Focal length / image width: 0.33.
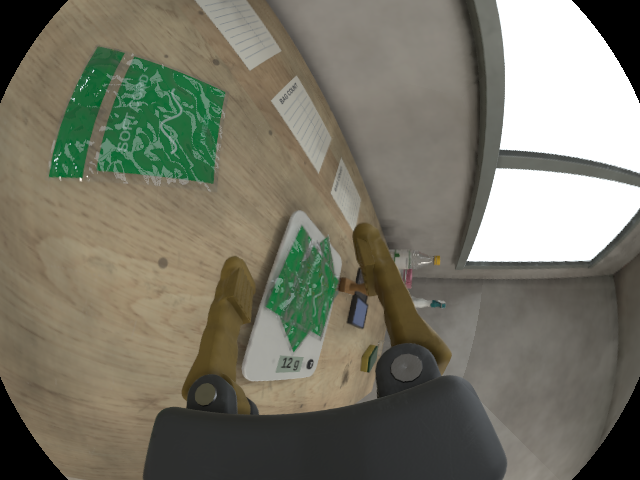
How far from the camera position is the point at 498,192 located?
41.0 centimetres

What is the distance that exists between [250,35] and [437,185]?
0.535 metres

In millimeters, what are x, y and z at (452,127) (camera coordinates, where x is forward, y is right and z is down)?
(334, 277, -235)

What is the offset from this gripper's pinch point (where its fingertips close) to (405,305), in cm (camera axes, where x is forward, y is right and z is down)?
(-6.4, 4.4, 1.1)

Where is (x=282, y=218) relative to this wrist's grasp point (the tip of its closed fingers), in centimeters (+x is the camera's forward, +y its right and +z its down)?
(12.9, -3.5, -4.0)

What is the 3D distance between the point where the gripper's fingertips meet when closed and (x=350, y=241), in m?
0.348

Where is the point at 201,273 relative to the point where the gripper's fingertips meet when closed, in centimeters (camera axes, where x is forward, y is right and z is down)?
(2.9, -9.2, 1.7)

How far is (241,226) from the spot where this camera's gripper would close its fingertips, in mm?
102

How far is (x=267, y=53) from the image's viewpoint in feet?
0.689

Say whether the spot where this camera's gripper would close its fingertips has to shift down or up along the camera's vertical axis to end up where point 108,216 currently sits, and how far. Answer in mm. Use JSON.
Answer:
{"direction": "up", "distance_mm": 29}

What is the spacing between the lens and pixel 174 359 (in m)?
0.129

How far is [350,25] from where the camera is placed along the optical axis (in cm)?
21.5

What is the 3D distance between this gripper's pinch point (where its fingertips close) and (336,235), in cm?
27.7

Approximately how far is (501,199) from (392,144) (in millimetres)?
357

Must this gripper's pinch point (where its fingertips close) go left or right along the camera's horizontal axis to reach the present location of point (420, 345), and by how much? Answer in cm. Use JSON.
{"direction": "right", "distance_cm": 4.4}

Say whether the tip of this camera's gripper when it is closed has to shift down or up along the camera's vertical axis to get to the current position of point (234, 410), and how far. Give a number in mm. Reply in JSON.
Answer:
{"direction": "down", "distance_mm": 41}

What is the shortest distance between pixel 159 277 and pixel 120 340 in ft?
0.203

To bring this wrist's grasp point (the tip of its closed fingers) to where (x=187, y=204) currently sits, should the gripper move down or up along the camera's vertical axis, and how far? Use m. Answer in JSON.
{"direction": "up", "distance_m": 0.043}

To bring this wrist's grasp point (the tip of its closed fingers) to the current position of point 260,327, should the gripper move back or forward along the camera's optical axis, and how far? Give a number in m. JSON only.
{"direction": "forward", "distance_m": 0.068}

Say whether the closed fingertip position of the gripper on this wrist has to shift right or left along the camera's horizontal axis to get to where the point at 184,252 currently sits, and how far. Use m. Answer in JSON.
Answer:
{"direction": "left", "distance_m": 0.100}
